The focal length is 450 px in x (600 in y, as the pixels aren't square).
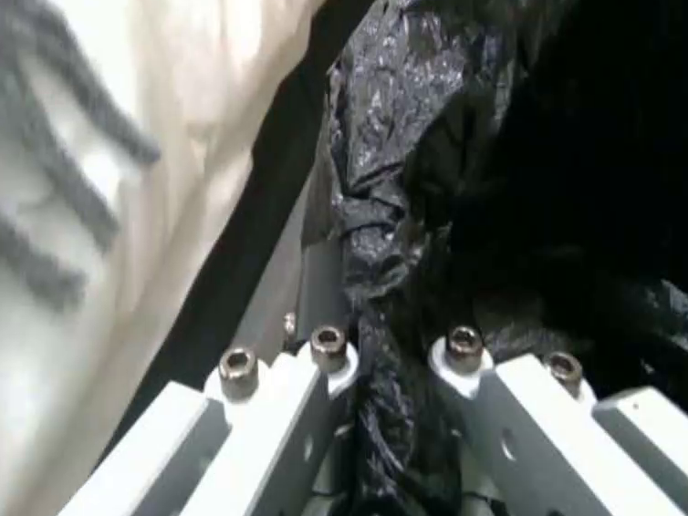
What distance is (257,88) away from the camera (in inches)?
15.15

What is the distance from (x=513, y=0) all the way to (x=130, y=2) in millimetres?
234

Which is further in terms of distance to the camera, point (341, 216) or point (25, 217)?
point (25, 217)

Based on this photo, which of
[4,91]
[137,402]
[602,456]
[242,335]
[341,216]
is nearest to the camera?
[602,456]

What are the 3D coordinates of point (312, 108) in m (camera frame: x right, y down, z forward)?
(-0.037, -0.133, 0.523)

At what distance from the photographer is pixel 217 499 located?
0.220 feet

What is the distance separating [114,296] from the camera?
24.1cm

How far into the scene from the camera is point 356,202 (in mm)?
113

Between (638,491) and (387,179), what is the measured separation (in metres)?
0.069

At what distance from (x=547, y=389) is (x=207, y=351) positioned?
318 millimetres

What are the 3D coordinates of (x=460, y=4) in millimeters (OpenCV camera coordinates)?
(30, -50, 115)

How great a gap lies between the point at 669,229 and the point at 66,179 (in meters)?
0.282

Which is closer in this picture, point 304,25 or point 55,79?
point 55,79

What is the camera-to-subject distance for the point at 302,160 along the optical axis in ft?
1.633

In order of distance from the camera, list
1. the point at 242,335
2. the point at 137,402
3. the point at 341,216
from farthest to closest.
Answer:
the point at 242,335 → the point at 137,402 → the point at 341,216

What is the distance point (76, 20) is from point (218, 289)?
0.184 metres

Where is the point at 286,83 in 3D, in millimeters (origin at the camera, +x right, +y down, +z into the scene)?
(-60, -138, 466)

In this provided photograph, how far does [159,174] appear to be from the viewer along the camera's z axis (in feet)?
0.891

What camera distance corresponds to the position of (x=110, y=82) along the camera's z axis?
24.4 centimetres

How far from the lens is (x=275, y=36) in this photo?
39.4 cm

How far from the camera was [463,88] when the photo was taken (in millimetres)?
111
